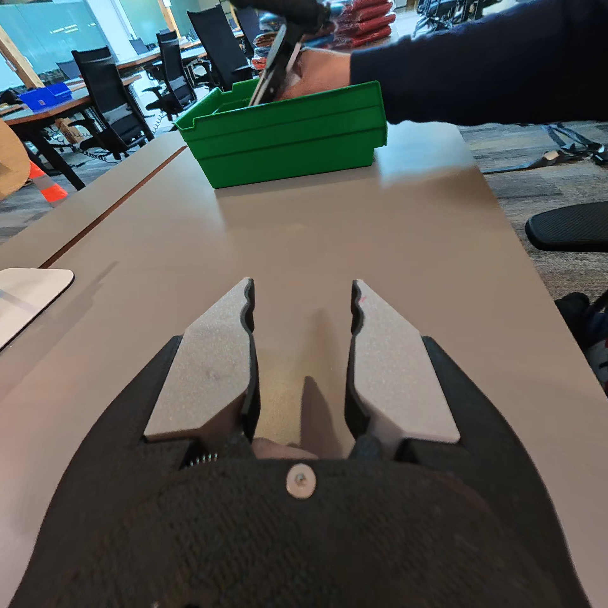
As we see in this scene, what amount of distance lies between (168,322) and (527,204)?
74.15 inches

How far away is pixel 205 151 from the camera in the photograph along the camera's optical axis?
0.38 metres

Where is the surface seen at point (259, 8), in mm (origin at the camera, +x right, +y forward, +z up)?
(-52, 296, 344)

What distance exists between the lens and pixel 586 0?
241mm

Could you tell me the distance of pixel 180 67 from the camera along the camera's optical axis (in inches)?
120.19

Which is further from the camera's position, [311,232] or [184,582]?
[311,232]

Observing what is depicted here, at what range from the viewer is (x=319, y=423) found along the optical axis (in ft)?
0.55

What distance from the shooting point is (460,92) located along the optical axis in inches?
12.02

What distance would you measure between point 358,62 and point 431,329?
1.146 ft

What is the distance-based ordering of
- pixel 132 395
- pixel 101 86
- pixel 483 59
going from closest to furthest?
pixel 132 395 < pixel 483 59 < pixel 101 86

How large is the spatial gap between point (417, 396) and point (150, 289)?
0.30 metres

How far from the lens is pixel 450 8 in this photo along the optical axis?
4195mm

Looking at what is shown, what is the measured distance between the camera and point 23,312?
0.30 m

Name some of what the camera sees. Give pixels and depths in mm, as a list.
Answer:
- grey-brown table (329,230): 302 mm

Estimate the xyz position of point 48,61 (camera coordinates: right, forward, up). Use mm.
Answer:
(-4384, 4373, 4151)

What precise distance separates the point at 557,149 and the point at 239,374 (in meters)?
2.58

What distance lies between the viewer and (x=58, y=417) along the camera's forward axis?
0.20 m

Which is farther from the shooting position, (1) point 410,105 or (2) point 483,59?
(1) point 410,105
